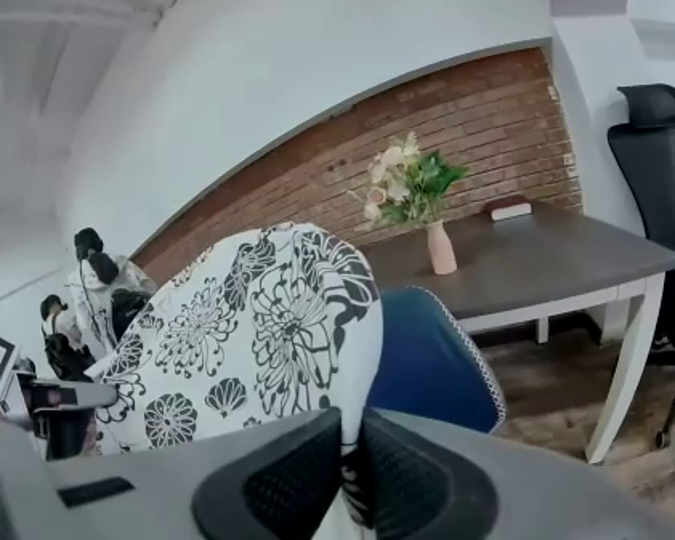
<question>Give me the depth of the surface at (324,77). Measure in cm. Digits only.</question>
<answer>96.0</answer>
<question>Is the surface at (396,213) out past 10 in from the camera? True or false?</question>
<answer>True</answer>
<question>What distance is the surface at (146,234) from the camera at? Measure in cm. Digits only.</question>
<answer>178.2</answer>
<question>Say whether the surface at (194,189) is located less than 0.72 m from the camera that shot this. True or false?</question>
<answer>False</answer>
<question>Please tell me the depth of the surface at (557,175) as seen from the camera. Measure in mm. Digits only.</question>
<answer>852</answer>
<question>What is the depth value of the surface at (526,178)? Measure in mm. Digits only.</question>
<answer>915</answer>
